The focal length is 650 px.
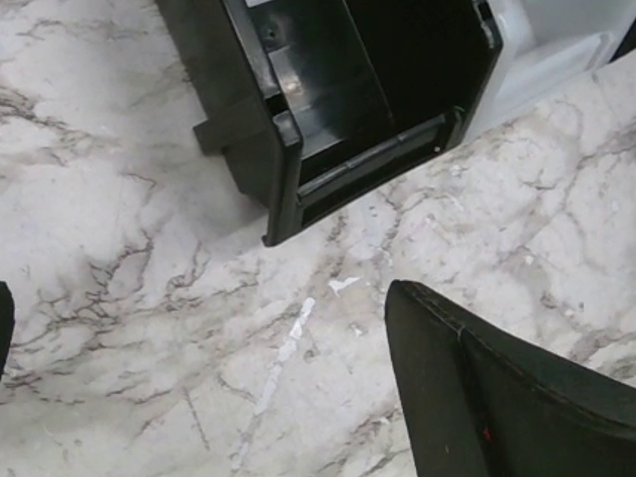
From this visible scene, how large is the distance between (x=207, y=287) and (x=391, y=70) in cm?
14.4

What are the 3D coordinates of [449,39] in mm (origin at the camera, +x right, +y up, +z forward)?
(58, 90, 298)

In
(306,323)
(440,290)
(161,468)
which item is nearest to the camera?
(161,468)

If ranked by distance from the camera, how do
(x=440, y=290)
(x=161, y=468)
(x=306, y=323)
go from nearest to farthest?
(x=161, y=468) → (x=306, y=323) → (x=440, y=290)

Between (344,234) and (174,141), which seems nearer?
(174,141)

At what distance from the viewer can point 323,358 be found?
0.332 meters

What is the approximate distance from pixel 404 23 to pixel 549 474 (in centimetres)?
26.6

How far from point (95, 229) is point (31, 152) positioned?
0.142 feet

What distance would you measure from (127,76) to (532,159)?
0.249 m

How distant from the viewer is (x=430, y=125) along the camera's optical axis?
0.302 m

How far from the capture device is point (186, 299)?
29.6 centimetres

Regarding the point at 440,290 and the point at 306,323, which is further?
the point at 440,290

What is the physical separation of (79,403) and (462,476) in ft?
0.682

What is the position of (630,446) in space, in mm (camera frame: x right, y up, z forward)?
(30, -20, 67)

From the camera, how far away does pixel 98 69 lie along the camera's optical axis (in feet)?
0.909

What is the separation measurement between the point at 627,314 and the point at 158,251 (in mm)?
314

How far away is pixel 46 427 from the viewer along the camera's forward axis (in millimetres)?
264

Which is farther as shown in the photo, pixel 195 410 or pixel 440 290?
pixel 440 290

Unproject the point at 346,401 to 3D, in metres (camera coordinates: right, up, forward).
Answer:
(0.013, -0.084, 0.338)

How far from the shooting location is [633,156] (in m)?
0.451

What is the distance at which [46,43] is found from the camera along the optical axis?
0.872ft

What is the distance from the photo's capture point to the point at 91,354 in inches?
10.79

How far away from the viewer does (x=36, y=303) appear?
0.263m
